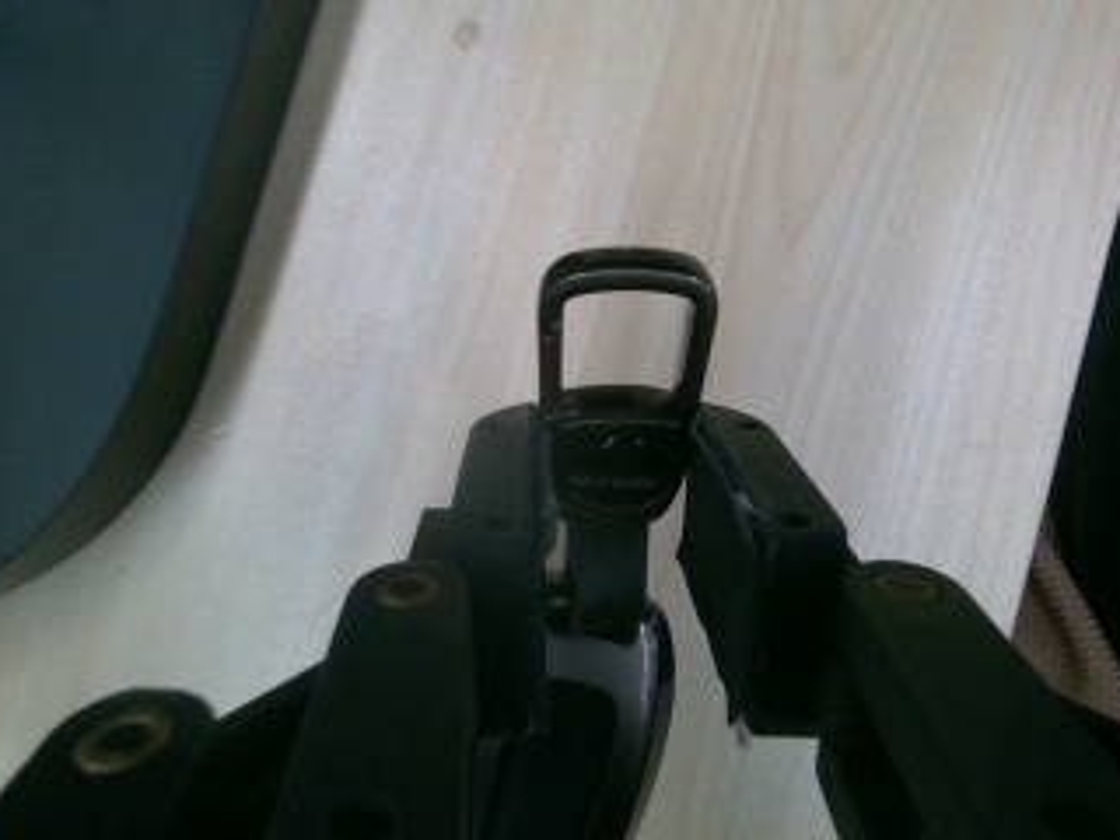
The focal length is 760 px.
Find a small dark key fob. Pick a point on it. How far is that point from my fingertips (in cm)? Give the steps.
Where the fingertips would meet: pixel (607, 470), depth ≈ 11.4 cm
Small dark key fob: pixel (617, 446), depth ≈ 10.4 cm
Ahead = object depth - fingertip depth = 10.4 - 11.4 = -1.0 cm
Right of the fingertips ≈ 0.1 cm
Down from the fingertips ≈ -0.4 cm
Straight-line distance = √(ahead² + right² + down²) = √((-1.0)² + 0.1² + (-0.4)²) = 1.1 cm
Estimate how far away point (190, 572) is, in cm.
15.8
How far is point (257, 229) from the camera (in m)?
0.158
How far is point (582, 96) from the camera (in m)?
0.163
